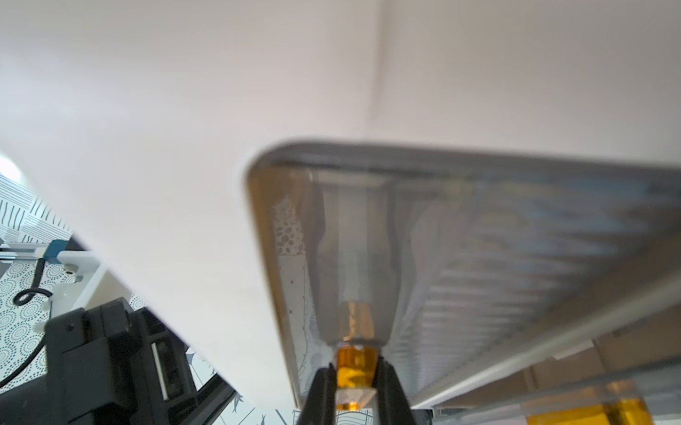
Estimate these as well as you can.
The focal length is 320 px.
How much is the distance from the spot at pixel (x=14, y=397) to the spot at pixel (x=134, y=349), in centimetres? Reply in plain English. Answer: A string stretched from the spot at pixel (x=14, y=397) to the spot at pixel (x=134, y=349) would measure 5.3 cm.
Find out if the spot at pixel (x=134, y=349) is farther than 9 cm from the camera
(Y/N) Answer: Y.
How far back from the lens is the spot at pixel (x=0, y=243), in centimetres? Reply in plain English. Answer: The spot at pixel (x=0, y=243) is at a depth of 72.4 cm.
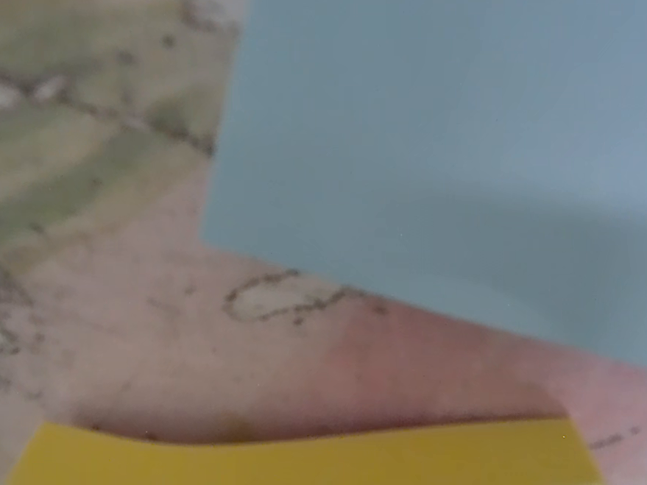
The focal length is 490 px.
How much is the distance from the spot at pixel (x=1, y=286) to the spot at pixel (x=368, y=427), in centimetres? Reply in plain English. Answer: A string stretched from the spot at pixel (x=1, y=286) to the spot at pixel (x=368, y=427) would measure 5.2 cm.
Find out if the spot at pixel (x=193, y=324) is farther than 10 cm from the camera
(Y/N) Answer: N.
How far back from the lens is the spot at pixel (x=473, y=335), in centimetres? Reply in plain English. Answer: The spot at pixel (x=473, y=335) is at a depth of 6.4 cm.
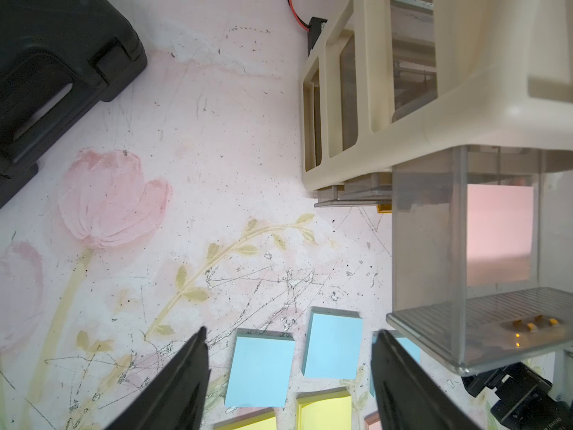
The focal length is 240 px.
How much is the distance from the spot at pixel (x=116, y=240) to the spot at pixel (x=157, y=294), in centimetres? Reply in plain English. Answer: A string stretched from the spot at pixel (x=116, y=240) to the spot at pixel (x=157, y=294) would measure 7.4 cm.
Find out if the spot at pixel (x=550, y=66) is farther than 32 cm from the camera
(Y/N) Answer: N.
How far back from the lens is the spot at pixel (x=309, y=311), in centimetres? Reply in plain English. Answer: The spot at pixel (x=309, y=311) is at a depth of 33.4 cm.
